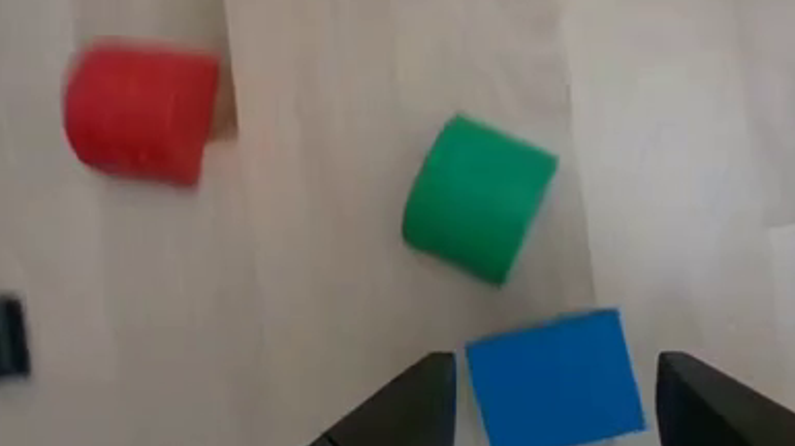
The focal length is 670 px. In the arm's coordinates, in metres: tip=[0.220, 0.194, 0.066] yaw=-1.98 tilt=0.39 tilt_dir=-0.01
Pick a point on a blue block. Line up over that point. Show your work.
Blue block: at (552, 370)
Going straight down, the gripper lands at: (570, 340)
Offset right in the picture ≈ -0.004 m
Offset up in the picture ≈ -0.007 m
Picture right, in the arm's axes = (cos(yaw), sin(yaw)) = (cos(-1.98), sin(-1.98)) = (-0.398, -0.917)
Picture up, in the arm's axes = (-sin(yaw), cos(yaw)) = (0.917, -0.398)
Move = offset right * picture right + offset up * picture up = -0.004 * (-0.398, -0.917) + (-0.007) * (0.917, -0.398) = (-0.005, 0.006) m
Target = tip + move = (0.220, 0.194) + (-0.005, 0.006) = (0.215, 0.200) m
Length of the move = sqrt((-0.005)^2 + 0.006^2) = 0.008 m
Lined up already (within 0.02 m)? 0.008 < 0.02, so yes
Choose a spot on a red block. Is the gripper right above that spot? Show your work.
Red block: at (143, 89)
Going straight down, the gripper lands at: (570, 340)
Offset right in the picture ≈ -0.109 m
Offset up in the picture ≈ 0.062 m
Picture right, in the arm's axes = (cos(yaw), sin(yaw)) = (cos(-1.98), sin(-1.98)) = (-0.398, -0.917)
Picture up, in the arm's axes = (-sin(yaw), cos(yaw)) = (0.917, -0.398)
Move = offset right * picture right + offset up * picture up = -0.109 * (-0.398, -0.917) + 0.062 * (0.917, -0.398) = (0.100, 0.075) m
Target = tip + move = (0.220, 0.194) + (0.100, 0.075) = (0.320, 0.269) m
Length of the move = sqrt(0.100^2 + 0.075^2) = 0.125 m
Lined up (within 0.02 m)? 0.125 >= 0.02, so no
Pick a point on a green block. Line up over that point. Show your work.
Green block: at (486, 172)
Going straight down, the gripper lands at: (570, 340)
Offset right in the picture ≈ -0.021 m
Offset up in the picture ≈ 0.040 m
Picture right, in the arm's axes = (cos(yaw), sin(yaw)) = (cos(-1.98), sin(-1.98)) = (-0.398, -0.917)
Picture up, in the arm's axes = (-sin(yaw), cos(yaw)) = (0.917, -0.398)
Move = offset right * picture right + offset up * picture up = -0.021 * (-0.398, -0.917) + 0.040 * (0.917, -0.398) = (0.045, 0.003) m
Target = tip + move = (0.220, 0.194) + (0.045, 0.003) = (0.265, 0.197) m
Length of the move = sqrt(0.045^2 + 0.003^2) = 0.045 m
Lined up already (within 0.02 m)? 0.045 >= 0.02, so no
